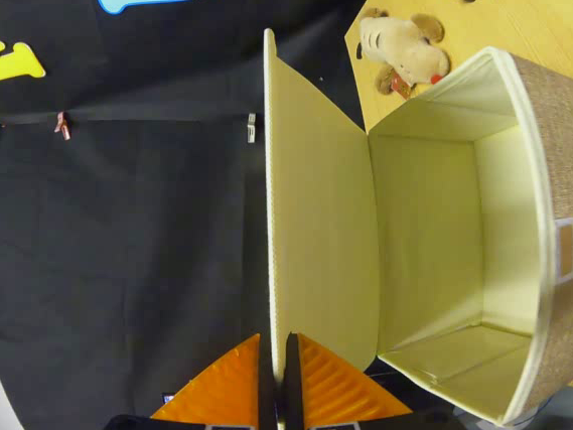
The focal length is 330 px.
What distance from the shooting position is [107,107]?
1039 millimetres

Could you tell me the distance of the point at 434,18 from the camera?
1.285 feet

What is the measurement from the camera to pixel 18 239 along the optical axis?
0.99m

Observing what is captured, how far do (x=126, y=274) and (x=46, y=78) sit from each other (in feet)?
2.72

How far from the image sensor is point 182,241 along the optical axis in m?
1.07

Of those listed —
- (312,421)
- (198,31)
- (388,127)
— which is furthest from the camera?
(198,31)

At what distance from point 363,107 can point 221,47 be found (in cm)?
45.6

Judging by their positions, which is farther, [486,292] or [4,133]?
[4,133]

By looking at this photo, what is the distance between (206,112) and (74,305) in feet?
3.10

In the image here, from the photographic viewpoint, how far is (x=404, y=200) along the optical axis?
0.33m

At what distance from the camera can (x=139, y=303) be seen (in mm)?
1016

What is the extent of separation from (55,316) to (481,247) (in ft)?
4.30

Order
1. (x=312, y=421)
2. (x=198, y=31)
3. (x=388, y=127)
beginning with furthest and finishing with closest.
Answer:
(x=198, y=31), (x=388, y=127), (x=312, y=421)

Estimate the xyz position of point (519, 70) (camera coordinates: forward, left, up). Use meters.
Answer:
(0.144, -0.141, 0.097)

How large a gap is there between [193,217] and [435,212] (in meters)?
0.88

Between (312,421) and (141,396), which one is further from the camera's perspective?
(141,396)

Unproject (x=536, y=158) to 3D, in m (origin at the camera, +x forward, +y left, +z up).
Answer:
(0.135, -0.131, 0.032)

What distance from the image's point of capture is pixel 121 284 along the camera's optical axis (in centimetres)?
101.8

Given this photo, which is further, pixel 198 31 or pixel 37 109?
pixel 37 109

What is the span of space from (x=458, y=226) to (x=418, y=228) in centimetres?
6.0

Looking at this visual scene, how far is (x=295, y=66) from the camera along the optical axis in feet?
3.07

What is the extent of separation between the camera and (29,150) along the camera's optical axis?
1040 millimetres

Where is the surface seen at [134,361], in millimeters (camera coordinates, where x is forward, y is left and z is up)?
(979, 535, -601)
